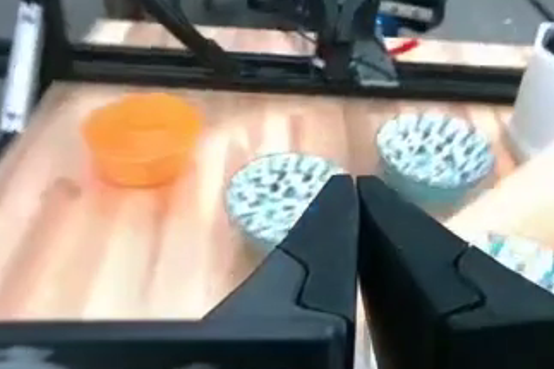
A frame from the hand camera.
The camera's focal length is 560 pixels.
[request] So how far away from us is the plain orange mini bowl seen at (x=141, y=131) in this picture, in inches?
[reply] 24
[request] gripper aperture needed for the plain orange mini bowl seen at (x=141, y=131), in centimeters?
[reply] 11
